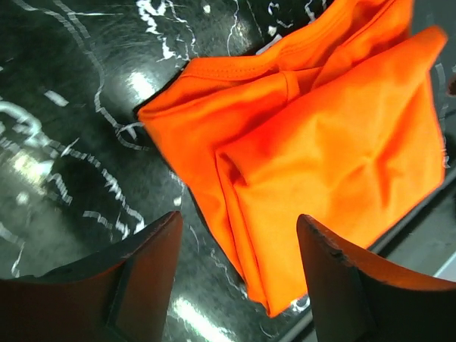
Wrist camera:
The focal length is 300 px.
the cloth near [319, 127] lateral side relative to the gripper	right
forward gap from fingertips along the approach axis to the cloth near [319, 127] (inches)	3.0
